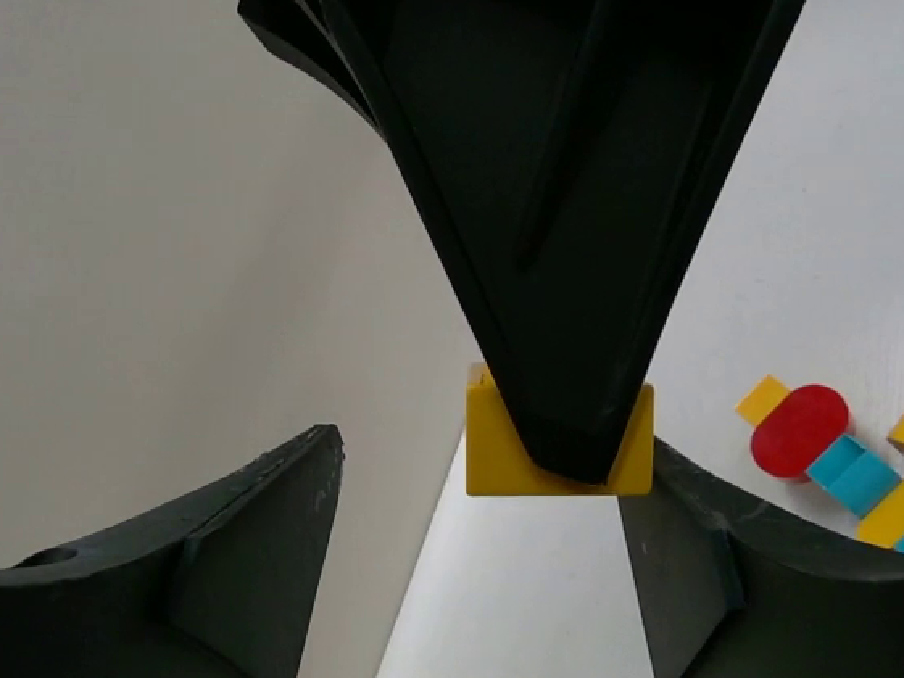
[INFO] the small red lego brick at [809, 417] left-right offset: 19.2 centimeters right
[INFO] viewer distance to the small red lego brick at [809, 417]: 37.2 centimeters
